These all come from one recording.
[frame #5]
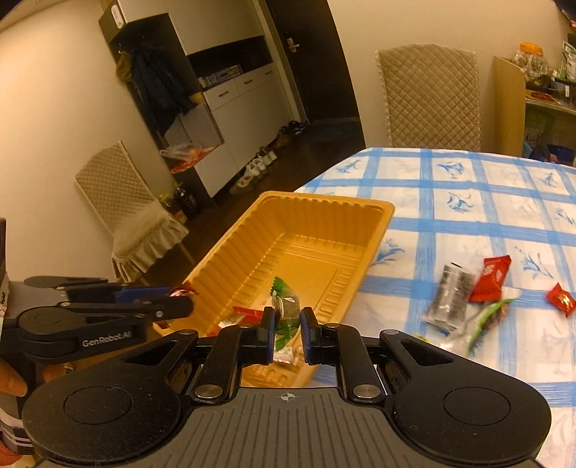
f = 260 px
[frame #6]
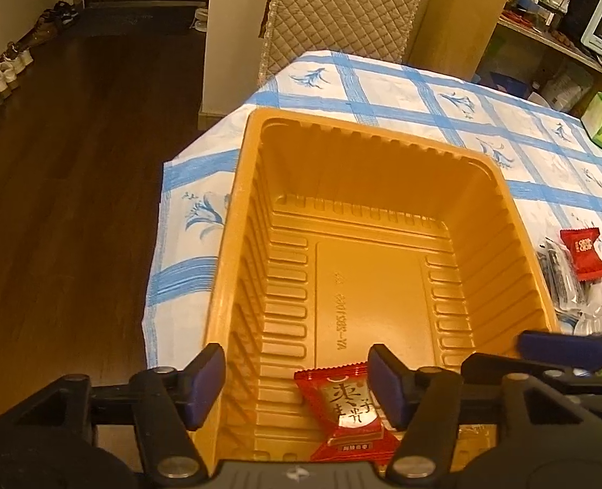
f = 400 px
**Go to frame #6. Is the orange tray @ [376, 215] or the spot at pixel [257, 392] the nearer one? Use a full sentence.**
Measured from the camera, the closer of the orange tray @ [376, 215] and the spot at pixel [257, 392] is the spot at pixel [257, 392].

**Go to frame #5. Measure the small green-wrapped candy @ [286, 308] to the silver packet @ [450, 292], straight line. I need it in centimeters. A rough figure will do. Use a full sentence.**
From the small green-wrapped candy @ [286, 308] to the silver packet @ [450, 292] it is 22 cm.

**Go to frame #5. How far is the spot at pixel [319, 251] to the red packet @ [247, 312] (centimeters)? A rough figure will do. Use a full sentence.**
The vector from the spot at pixel [319, 251] to the red packet @ [247, 312] has a length of 14 cm.

